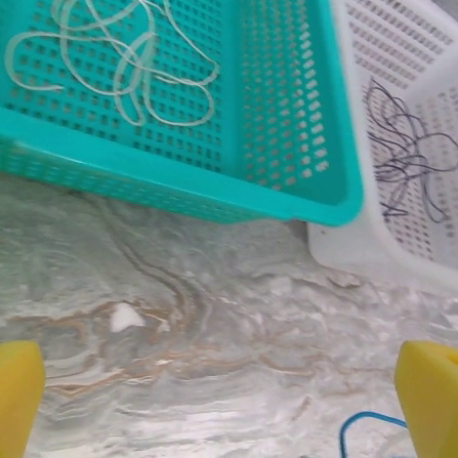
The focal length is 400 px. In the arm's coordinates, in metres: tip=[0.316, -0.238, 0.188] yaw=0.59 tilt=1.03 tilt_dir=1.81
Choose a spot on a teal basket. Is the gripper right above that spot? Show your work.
Teal basket: pixel (275, 151)
Spot straight below the gripper: (72, 400)
Offset right in the image ≈ 0.117 m
Offset up in the image ≈ 0.179 m
Image right, in the arm's axes = (cos(yaw), sin(yaw)) = (cos(0.59), sin(0.59)) = (0.831, 0.556)
Image up, in the arm's axes = (-sin(yaw), cos(yaw)) = (-0.556, 0.831)
Move = offset right × image right + offset up × image up = 0.117 × (0.831, 0.556) + 0.179 × (-0.556, 0.831) = (-0.002, 0.214) m
Goal = tip + move = (0.316, -0.238) + (-0.002, 0.214) = (0.314, -0.024) m
Distance to move = √((-0.002)² + 0.214²) = 0.214 m
Lined up (within 0.02 m)? 0.214 ≥ 0.02, so no
